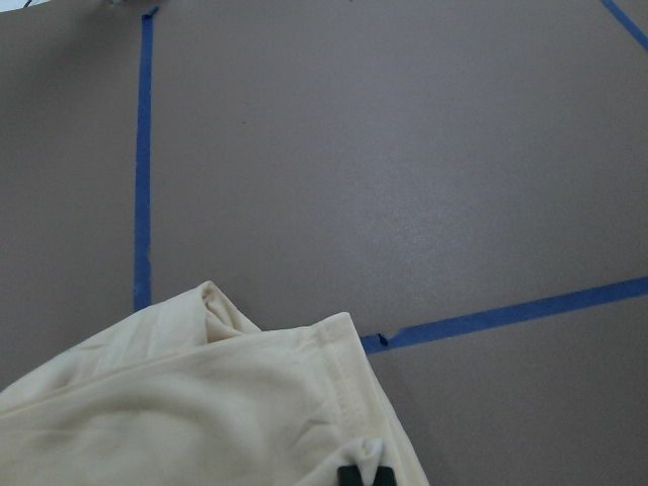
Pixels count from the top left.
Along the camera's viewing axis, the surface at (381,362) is 243 millimeters out.
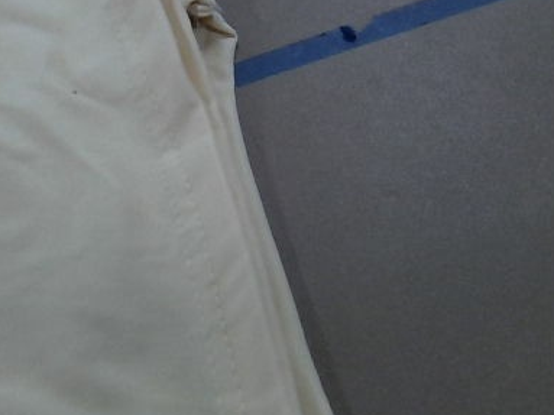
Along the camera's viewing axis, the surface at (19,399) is 182 millimeters out.
